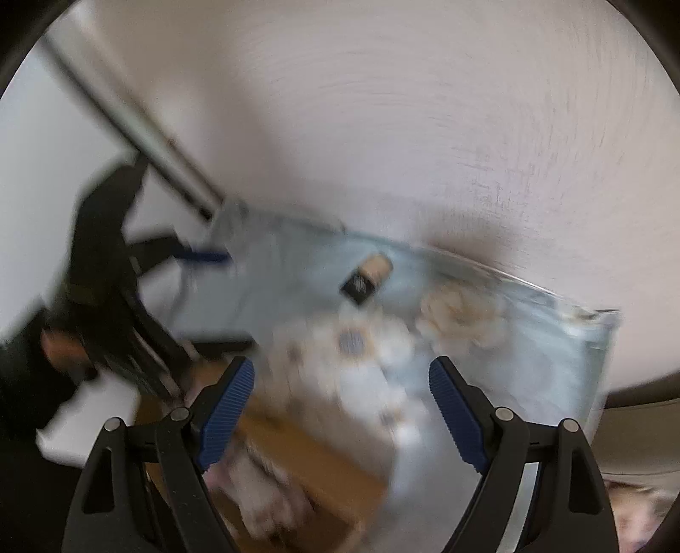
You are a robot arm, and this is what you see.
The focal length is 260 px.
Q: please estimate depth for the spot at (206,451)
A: ~6.0 centimeters
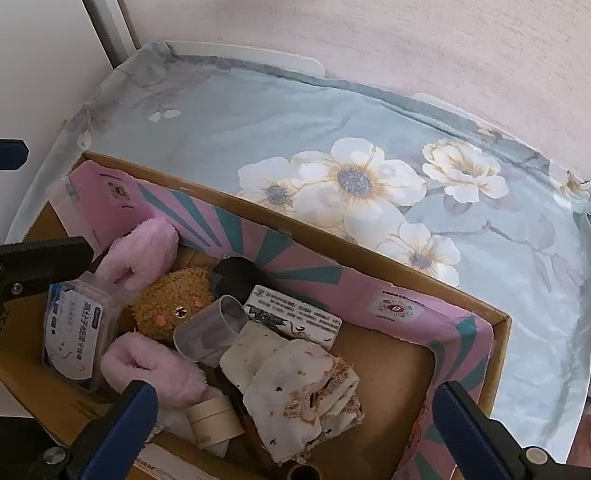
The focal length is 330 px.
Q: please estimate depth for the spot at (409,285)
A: ~17.9 centimeters
